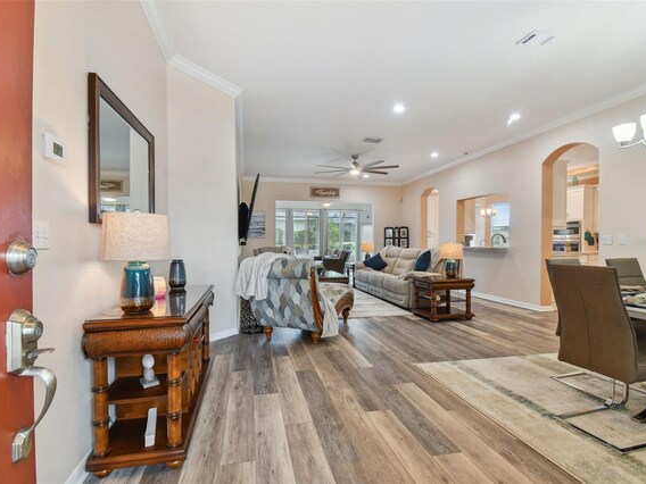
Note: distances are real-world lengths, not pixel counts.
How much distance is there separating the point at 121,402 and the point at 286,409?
3.39 feet

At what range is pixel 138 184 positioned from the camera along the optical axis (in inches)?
94.9

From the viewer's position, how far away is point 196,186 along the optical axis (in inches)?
142

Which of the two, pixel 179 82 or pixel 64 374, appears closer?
pixel 64 374

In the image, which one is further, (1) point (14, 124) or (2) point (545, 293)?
(2) point (545, 293)

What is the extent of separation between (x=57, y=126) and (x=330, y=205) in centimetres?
926

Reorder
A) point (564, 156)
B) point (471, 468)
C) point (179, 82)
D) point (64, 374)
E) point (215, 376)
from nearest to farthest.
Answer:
point (64, 374)
point (471, 468)
point (215, 376)
point (179, 82)
point (564, 156)

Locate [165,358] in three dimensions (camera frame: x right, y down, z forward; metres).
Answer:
(-0.99, 0.73, 2.07)

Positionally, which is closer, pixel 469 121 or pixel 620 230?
pixel 620 230

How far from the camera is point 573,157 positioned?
6.71m

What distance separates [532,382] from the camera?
2.78 meters

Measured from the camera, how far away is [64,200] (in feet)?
4.78

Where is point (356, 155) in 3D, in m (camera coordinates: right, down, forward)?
(0.69, -1.80, 6.95)

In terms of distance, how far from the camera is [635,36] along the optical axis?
3.04 meters

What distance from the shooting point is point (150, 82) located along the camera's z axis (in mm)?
2830

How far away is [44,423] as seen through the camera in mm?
1287

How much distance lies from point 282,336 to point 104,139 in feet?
9.38

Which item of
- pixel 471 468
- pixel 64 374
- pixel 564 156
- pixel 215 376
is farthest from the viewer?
pixel 564 156

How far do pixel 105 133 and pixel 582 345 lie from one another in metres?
3.26

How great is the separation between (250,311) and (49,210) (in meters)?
2.87

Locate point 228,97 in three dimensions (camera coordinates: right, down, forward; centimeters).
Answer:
(-113, -172, 393)

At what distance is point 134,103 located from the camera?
2457mm

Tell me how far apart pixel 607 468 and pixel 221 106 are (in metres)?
4.35
